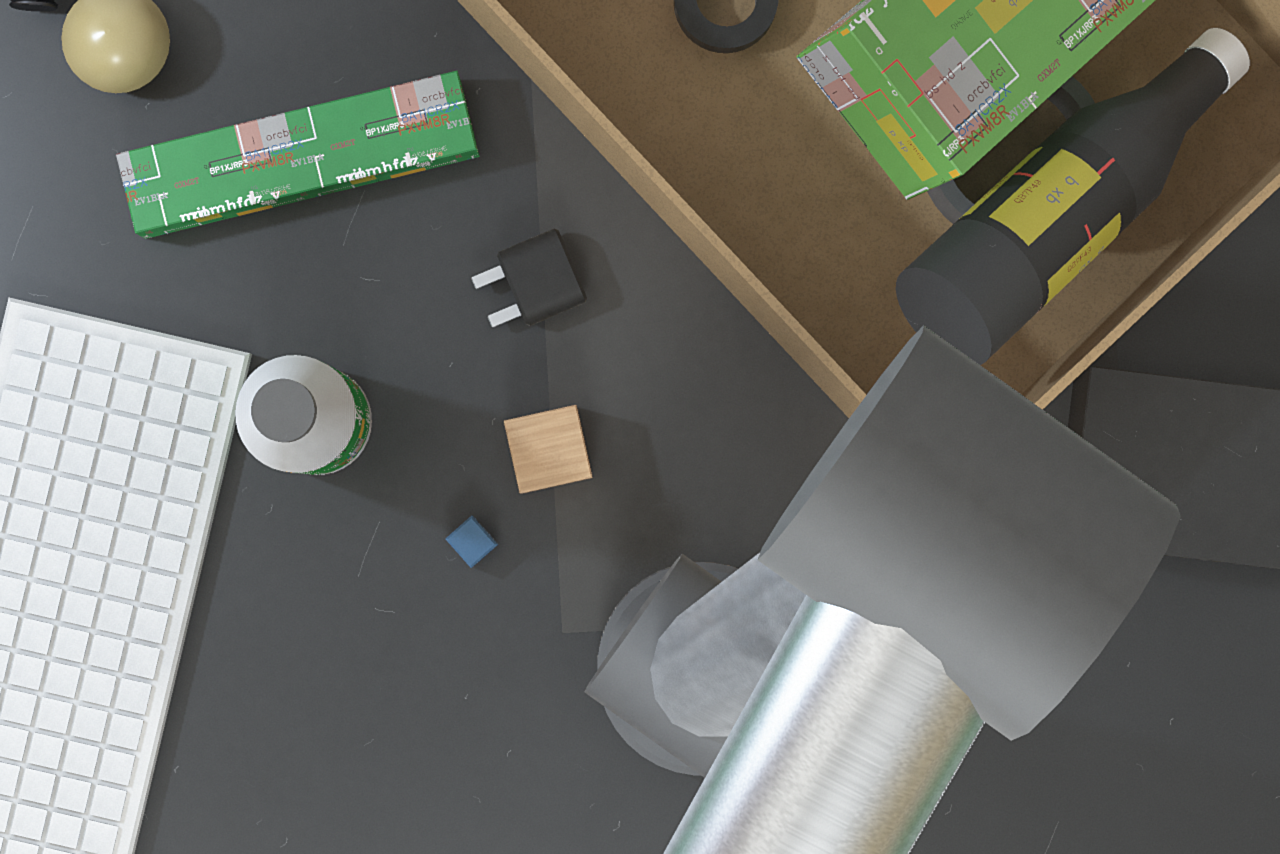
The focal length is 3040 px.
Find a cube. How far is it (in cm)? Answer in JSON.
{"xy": [548, 449], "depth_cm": 157.2}
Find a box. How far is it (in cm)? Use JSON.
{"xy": [297, 155], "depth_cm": 157.8}
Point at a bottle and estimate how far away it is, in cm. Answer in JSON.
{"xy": [303, 416], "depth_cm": 143.4}
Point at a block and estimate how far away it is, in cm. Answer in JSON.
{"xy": [471, 541], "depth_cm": 159.0}
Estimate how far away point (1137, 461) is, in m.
1.559
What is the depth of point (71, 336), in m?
1.593
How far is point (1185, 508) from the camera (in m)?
1.559
